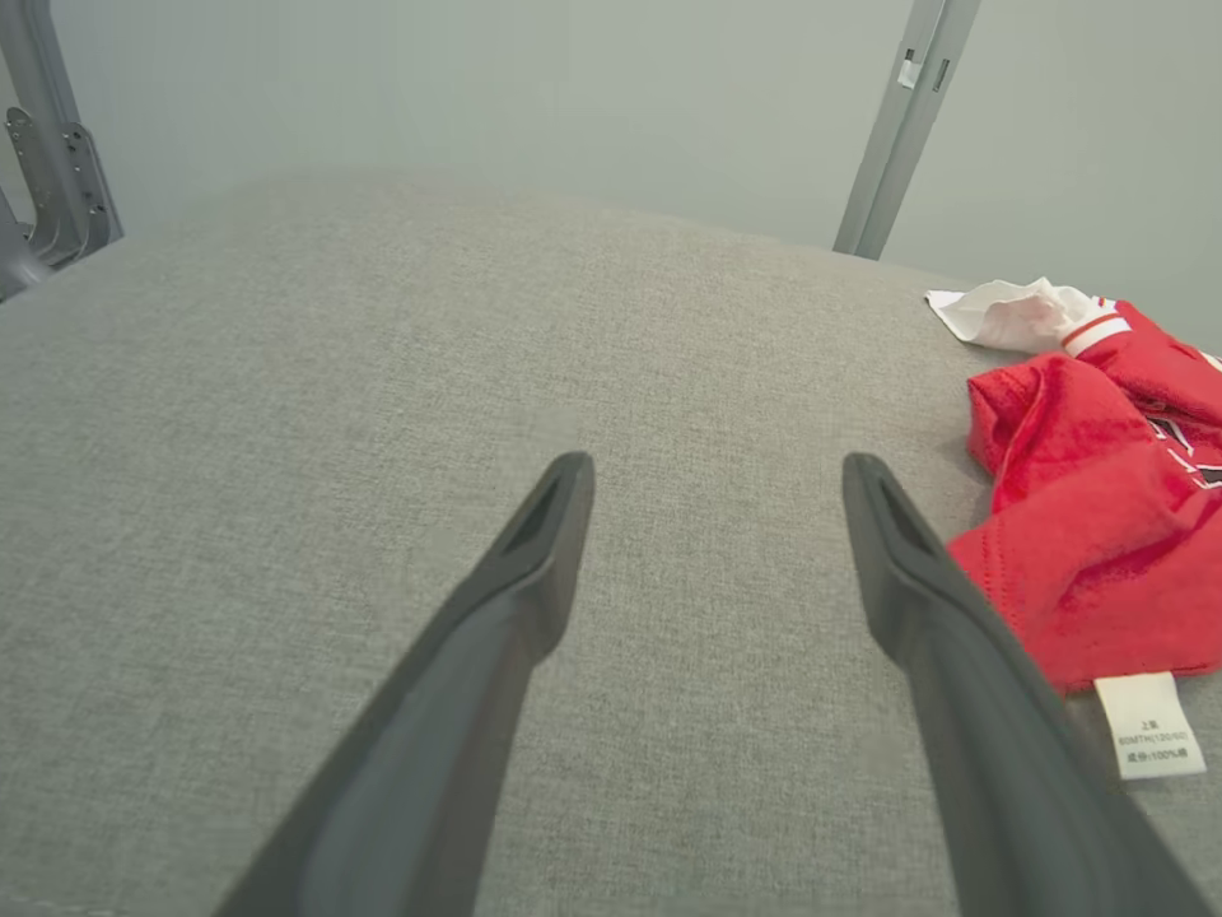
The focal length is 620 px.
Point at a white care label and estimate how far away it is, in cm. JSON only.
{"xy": [1153, 740], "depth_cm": 19.3}
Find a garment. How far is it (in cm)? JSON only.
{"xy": [1204, 513], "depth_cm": 23.1}
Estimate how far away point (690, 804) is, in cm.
17.3
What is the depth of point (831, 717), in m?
0.20
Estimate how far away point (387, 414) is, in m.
0.25
